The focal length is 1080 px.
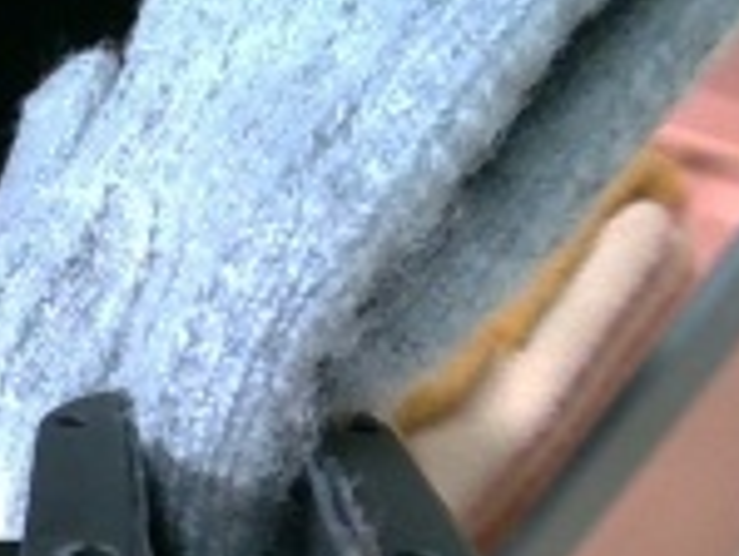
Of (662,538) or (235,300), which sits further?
(662,538)

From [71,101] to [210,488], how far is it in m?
0.071

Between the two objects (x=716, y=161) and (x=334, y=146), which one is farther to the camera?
(x=716, y=161)

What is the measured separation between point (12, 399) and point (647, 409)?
11.4cm

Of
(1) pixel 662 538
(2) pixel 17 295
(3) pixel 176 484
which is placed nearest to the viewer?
(3) pixel 176 484

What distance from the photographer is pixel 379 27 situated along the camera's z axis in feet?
0.328

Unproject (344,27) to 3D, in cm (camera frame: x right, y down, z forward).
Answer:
(-0.3, -2.2, 10.2)

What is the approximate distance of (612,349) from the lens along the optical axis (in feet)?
0.926

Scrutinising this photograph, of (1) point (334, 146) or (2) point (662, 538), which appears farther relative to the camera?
(2) point (662, 538)

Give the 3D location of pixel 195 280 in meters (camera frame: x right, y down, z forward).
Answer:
(-0.016, 0.000, 0.099)

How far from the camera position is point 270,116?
0.337 ft

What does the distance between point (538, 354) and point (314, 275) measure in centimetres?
19.0

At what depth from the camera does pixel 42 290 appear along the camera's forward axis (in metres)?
0.121

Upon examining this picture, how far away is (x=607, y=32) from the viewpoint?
0.097 meters

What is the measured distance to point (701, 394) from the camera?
0.201 meters

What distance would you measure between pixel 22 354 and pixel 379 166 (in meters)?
0.050

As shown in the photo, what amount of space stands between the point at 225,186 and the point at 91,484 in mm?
34

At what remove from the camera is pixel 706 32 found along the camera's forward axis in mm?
94

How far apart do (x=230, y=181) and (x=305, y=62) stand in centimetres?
1.3

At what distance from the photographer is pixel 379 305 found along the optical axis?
0.319 ft

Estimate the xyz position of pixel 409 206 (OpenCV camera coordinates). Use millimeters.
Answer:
(3, -6, 93)

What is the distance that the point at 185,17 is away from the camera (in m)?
0.125

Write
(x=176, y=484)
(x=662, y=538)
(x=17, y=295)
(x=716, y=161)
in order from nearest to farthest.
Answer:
(x=176, y=484), (x=17, y=295), (x=662, y=538), (x=716, y=161)
